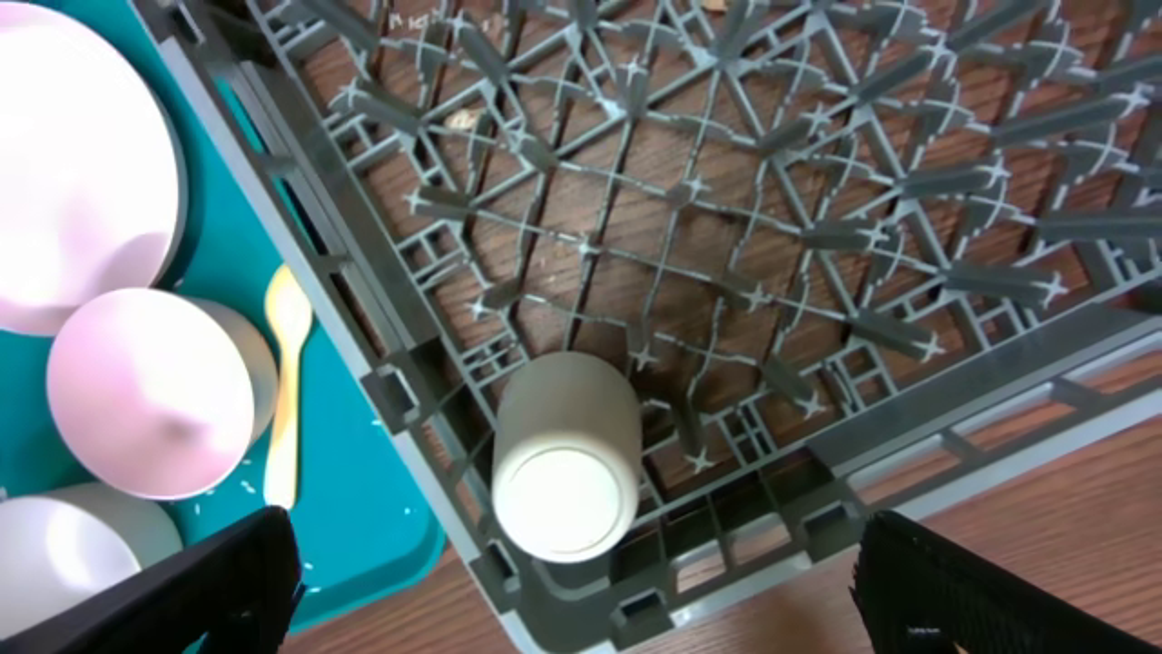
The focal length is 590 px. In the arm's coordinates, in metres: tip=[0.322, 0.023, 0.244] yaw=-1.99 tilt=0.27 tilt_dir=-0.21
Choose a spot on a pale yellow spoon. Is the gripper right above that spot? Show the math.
Pale yellow spoon: pixel (287, 306)
Spot straight below the gripper: (603, 318)
Error right in the picture ~ -0.186 m
Error up in the picture ~ 0.004 m
Picture right, in the arm's axes = (cos(yaw), sin(yaw)) = (cos(-1.99), sin(-1.99)) = (-0.407, -0.913)
Picture up, in the arm's axes = (-sin(yaw), cos(yaw)) = (0.913, -0.407)
Move = error right * picture right + error up * picture up = -0.186 * (-0.407, -0.913) + 0.004 * (0.913, -0.407) = (0.079, 0.168) m
Target = tip + move = (0.322, 0.023) + (0.079, 0.168) = (0.401, 0.191) m
Distance to move = sqrt(0.079**2 + 0.168**2) = 0.186 m
Lined up (within 0.02 m)? 0.186 >= 0.02, so no
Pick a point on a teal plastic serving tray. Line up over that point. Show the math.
Teal plastic serving tray: pixel (369, 533)
Spot straight below the gripper: (603, 318)
Error right in the picture ~ -0.148 m
Error up in the picture ~ -0.142 m
Picture right, in the arm's axes = (cos(yaw), sin(yaw)) = (cos(-1.99), sin(-1.99)) = (-0.407, -0.913)
Picture up, in the arm's axes = (-sin(yaw), cos(yaw)) = (0.913, -0.407)
Move = error right * picture right + error up * picture up = -0.148 * (-0.407, -0.913) + (-0.142) * (0.913, -0.407) = (-0.069, 0.193) m
Target = tip + move = (0.322, 0.023) + (-0.069, 0.193) = (0.253, 0.216) m
Distance to move = sqrt((-0.069)**2 + 0.193**2) = 0.205 m
Lined up before moving (within 0.02 m)? 0.205 >= 0.02, so no
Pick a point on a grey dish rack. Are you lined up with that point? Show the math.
Grey dish rack: pixel (772, 496)
Spot straight below the gripper: (603, 318)
Error right in the picture ~ 0.088 m
Error up in the picture ~ -0.084 m
Picture right, in the arm's axes = (cos(yaw), sin(yaw)) = (cos(-1.99), sin(-1.99)) = (-0.407, -0.913)
Picture up, in the arm's axes = (-sin(yaw), cos(yaw)) = (0.913, -0.407)
Move = error right * picture right + error up * picture up = 0.088 * (-0.407, -0.913) + (-0.084) * (0.913, -0.407) = (-0.113, -0.046) m
Target = tip + move = (0.322, 0.023) + (-0.113, -0.046) = (0.209, -0.023) m
Distance to move = sqrt((-0.113)**2 + (-0.046)**2) = 0.122 m
Lined up (within 0.02 m)? 0.122 >= 0.02, so no
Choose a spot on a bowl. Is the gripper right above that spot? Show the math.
Bowl: pixel (164, 375)
Spot straight below the gripper: (603, 318)
Error right in the picture ~ -0.269 m
Error up in the picture ~ -0.040 m
Picture right, in the arm's axes = (cos(yaw), sin(yaw)) = (cos(-1.99), sin(-1.99)) = (-0.407, -0.913)
Picture up, in the arm's axes = (-sin(yaw), cos(yaw)) = (0.913, -0.407)
Move = error right * picture right + error up * picture up = -0.269 * (-0.407, -0.913) + (-0.040) * (0.913, -0.407) = (0.073, 0.262) m
Target = tip + move = (0.322, 0.023) + (0.073, 0.262) = (0.395, 0.285) m
Distance to move = sqrt(0.073**2 + 0.262**2) = 0.272 m
Lined up (within 0.02 m)? 0.272 >= 0.02, so no
